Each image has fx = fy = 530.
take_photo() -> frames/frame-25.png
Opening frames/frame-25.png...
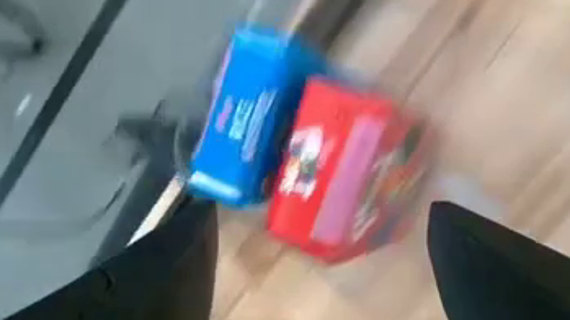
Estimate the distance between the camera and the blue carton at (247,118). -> The blue carton at (247,118) sits 23.5 centimeters from the camera.
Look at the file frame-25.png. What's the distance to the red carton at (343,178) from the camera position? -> By my estimate, the red carton at (343,178) is 22.1 centimeters from the camera.
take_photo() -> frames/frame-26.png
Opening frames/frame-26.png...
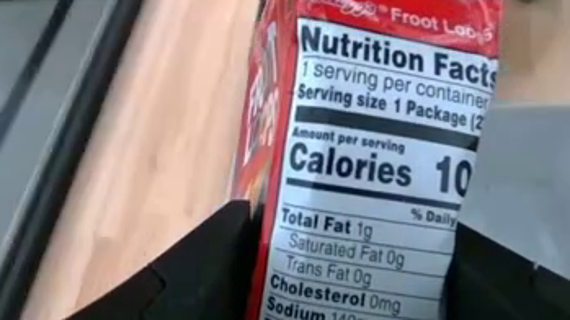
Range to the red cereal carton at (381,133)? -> The image puts the red cereal carton at (381,133) at a depth of 8.0 centimeters.
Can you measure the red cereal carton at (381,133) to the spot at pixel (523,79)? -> The distance separating the red cereal carton at (381,133) and the spot at pixel (523,79) is roughly 33.3 centimeters.
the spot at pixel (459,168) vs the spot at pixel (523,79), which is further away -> For the spot at pixel (459,168) versus the spot at pixel (523,79), the deeper object is the spot at pixel (523,79).
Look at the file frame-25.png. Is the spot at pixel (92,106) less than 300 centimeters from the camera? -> Yep
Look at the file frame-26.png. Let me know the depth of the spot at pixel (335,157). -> The distance from the camera to the spot at pixel (335,157) is 8.0 centimeters.
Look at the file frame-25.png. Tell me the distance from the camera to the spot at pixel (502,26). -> The scene depth at the spot at pixel (502,26) is 31.5 centimeters.
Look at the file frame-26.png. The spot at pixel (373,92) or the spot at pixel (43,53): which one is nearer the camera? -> For the spot at pixel (373,92) versus the spot at pixel (43,53), closer to the camera is the spot at pixel (373,92).
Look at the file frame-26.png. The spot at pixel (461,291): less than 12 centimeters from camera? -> Yep
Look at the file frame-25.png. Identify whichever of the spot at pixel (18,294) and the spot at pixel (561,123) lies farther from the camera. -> Of the two, the spot at pixel (18,294) and the spot at pixel (561,123), the farther is the spot at pixel (18,294).
